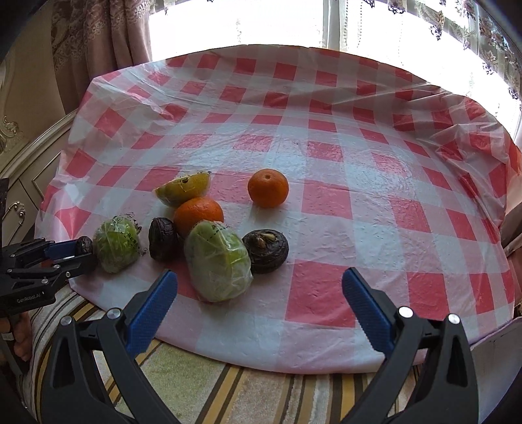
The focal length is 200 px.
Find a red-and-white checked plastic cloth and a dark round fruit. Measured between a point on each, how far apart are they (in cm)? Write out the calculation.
Red-and-white checked plastic cloth: at (401, 173), depth ≈ 25.7 cm
Dark round fruit: at (267, 246), depth ≈ 15.4 cm
Offset in the image plane ≈ 23.7 cm
Depth offset = 25.7 - 15.4 = 10.3 cm
Distance = sqrt(offset in the image plane^2 + depth offset^2) = sqrt(23.7^2 + 10.3^2) = 25.8 cm
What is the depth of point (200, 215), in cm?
16.1
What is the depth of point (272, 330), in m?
0.129
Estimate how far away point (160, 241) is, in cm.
15.5
